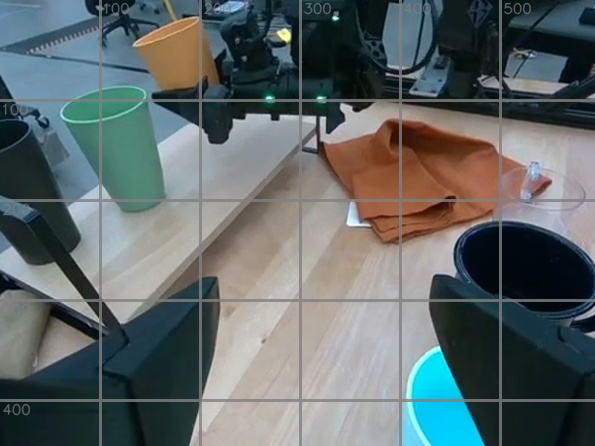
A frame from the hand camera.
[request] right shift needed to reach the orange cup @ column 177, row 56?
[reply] No.
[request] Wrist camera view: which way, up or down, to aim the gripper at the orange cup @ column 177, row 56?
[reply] Up, in its own frame.
